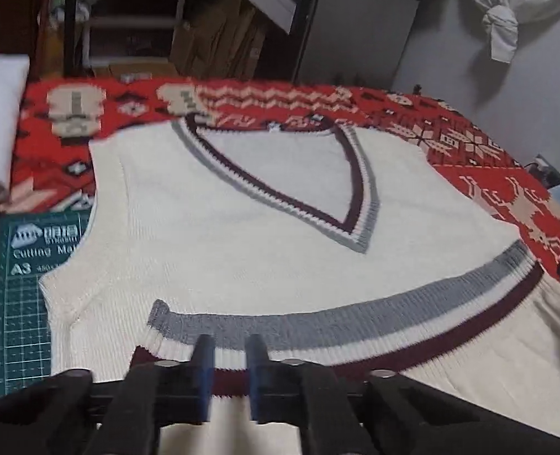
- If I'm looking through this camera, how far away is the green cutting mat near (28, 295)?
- about 20.4 centimetres
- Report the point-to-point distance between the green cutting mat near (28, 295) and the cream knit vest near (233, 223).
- about 14.5 centimetres
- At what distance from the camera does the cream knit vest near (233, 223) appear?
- about 28.7 centimetres
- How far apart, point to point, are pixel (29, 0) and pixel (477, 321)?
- about 168.2 centimetres
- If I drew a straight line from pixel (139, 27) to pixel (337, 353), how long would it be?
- about 183.2 centimetres
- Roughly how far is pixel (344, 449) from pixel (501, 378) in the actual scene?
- about 23.6 centimetres
